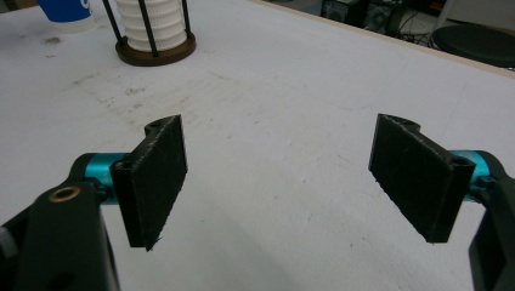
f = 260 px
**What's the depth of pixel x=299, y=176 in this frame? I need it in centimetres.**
21 centimetres

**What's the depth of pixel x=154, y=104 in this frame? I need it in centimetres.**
28 centimetres

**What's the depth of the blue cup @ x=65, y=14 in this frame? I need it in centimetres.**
39 centimetres

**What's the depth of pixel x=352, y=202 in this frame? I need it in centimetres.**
20 centimetres

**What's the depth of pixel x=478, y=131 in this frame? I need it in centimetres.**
25 centimetres

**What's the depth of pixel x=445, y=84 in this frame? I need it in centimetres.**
31 centimetres

